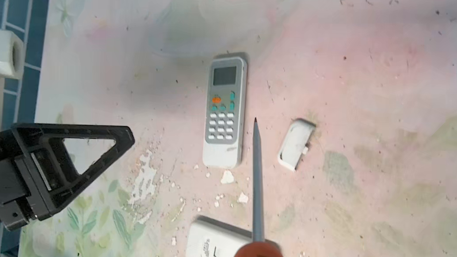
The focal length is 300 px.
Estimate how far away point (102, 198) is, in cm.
51.7
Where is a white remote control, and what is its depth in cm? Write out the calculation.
Position in the image: (228, 71)
Edge pixels: (220, 167), (228, 56)
Span in pixels = sqrt((228 - 220)^2 + (167 - 56)^2) = 111 px
Actual span ≈ 13.8 cm
Distance = focal length * actual span / span in pixels = 300 * 13.8 / 111 = 37.3 cm
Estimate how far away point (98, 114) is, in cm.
53.1
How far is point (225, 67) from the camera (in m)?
0.395
